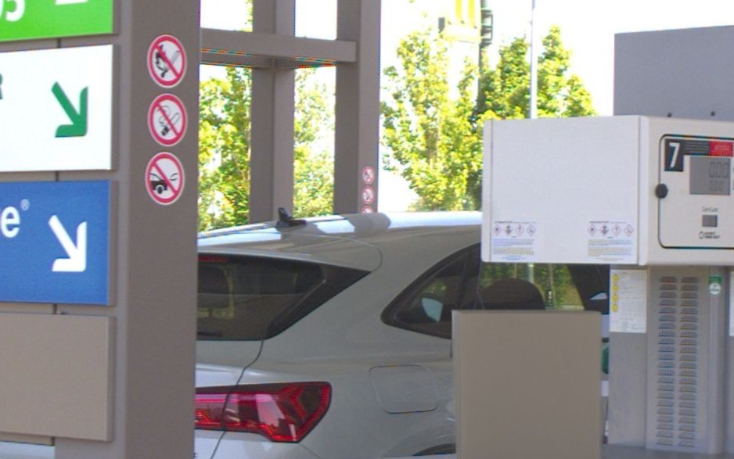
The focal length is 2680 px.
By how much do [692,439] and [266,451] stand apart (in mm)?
1344

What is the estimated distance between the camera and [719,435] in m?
6.93

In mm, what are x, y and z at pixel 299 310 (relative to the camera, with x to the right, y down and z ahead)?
(-202, 240, 8021)

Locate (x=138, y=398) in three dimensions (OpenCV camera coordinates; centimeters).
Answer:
(-42, 31, 495)

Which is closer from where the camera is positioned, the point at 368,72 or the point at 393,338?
the point at 393,338

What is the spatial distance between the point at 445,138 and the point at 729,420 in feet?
110

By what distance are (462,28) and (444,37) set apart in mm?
288

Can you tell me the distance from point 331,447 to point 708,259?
159 cm

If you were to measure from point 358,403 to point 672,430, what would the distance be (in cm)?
116

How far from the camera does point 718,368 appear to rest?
22.7 feet

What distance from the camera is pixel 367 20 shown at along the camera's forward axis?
15.7 metres

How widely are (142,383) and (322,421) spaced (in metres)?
2.83

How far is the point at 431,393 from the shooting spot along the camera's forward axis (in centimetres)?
798

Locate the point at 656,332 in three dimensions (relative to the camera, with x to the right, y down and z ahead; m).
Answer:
(0.77, 0.27, 7.12)

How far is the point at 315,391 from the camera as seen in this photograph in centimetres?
775

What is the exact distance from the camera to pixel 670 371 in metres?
7.05

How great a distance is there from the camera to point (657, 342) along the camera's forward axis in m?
7.11

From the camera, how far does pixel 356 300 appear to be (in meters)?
8.01

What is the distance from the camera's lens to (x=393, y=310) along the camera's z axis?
26.7 feet
